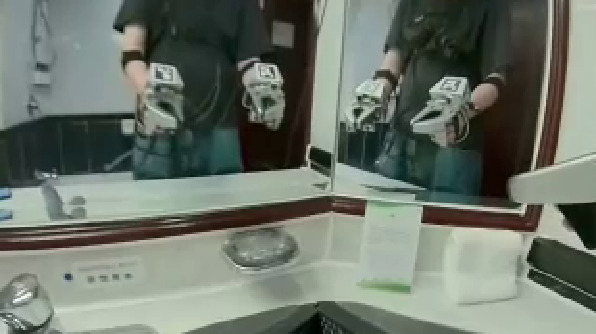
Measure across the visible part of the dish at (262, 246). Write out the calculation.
Physical size ≈ 10.4 cm
Edge pixels: (226, 255), (296, 245)
Apparent size = √((296 - 226)² + (255 - 245)²) = 71 px
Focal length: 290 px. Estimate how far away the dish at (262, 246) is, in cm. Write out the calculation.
Depth = focal length · physical size / apparent size = 290 · 10.4 / 71 = 42.5 cm
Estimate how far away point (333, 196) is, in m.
0.504
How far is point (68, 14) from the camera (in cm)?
165.6
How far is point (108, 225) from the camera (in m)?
0.337
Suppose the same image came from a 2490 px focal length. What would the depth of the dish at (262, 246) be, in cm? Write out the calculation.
Depth = focal length · physical size / apparent size = 2490 · 10.4 / 71 = 364.7 cm
